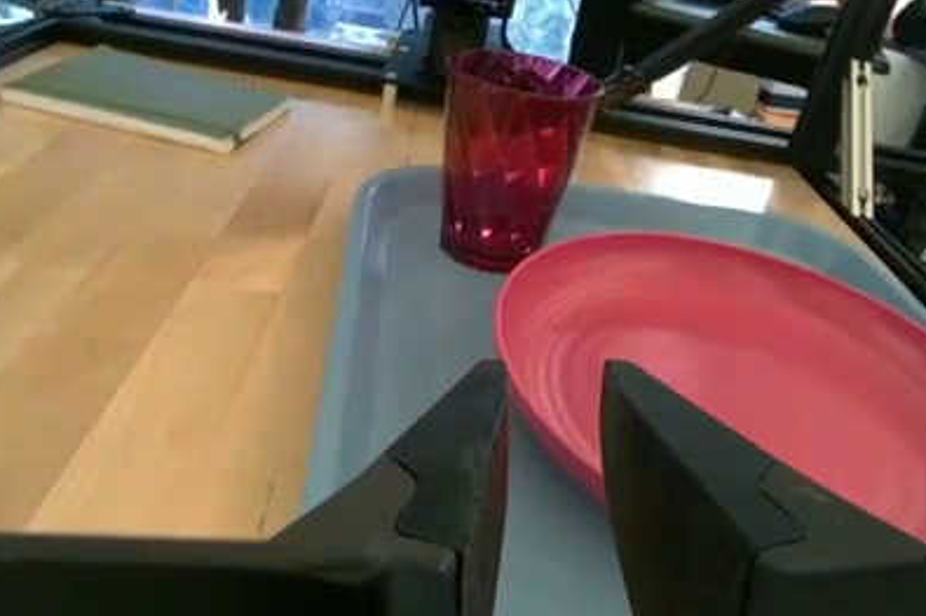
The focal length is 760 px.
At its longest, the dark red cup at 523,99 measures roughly 13.4 centimeters.
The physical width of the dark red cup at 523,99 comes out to 7.5 centimeters.
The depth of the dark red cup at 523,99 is 40.2 centimeters.
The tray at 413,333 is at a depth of 40.5 centimeters.
